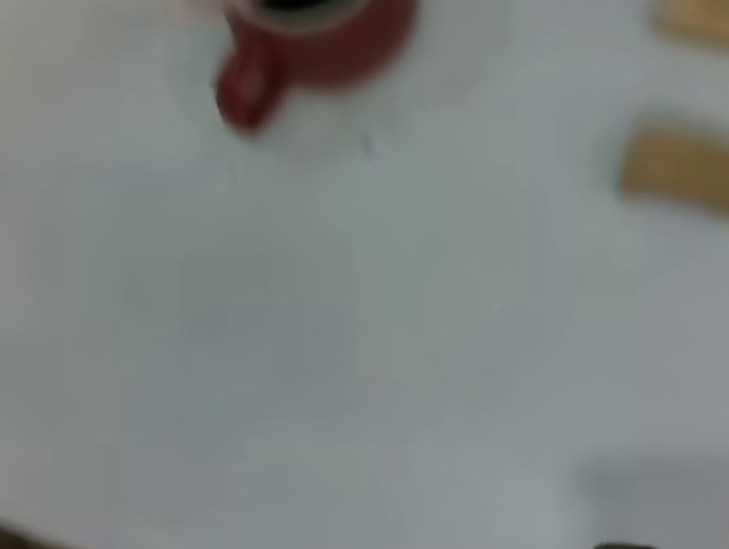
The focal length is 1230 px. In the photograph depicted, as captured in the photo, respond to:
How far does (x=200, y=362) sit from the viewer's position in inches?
24.60

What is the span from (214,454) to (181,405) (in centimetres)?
3.0

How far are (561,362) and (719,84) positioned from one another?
0.525 ft

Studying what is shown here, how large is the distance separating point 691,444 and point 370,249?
0.182 m

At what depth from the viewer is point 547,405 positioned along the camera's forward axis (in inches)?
23.50

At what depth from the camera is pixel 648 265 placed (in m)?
0.603

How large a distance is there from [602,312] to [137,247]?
0.240 meters

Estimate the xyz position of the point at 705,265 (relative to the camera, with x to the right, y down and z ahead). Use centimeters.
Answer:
(16.5, -0.4, 60.0)

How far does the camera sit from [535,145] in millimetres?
623

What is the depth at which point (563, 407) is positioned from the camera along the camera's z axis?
0.596m

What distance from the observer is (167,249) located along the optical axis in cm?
63.9

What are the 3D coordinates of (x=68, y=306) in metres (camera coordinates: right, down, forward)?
(-0.153, 0.016, 0.641)

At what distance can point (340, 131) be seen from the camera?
639 mm

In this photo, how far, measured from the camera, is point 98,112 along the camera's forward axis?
0.659 metres

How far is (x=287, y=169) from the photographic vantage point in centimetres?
63.9

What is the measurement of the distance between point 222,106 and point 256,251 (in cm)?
7.5

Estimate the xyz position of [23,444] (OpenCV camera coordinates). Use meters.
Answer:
(-0.173, 0.086, 0.628)

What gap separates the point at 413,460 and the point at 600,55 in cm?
22.5
